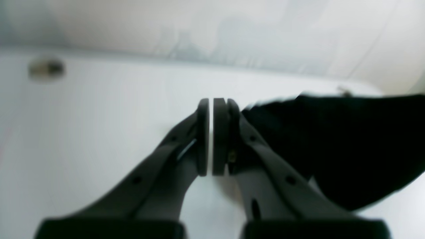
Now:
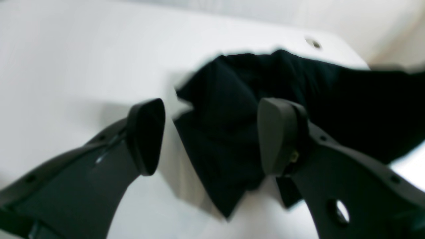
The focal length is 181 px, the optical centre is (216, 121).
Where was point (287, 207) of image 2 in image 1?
hidden
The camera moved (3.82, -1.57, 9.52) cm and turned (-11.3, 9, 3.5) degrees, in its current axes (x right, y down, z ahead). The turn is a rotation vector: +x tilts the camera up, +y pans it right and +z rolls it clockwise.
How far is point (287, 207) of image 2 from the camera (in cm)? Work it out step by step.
Same point in image 1: hidden, so can't triangulate
Estimated depth ~ 23.6 cm
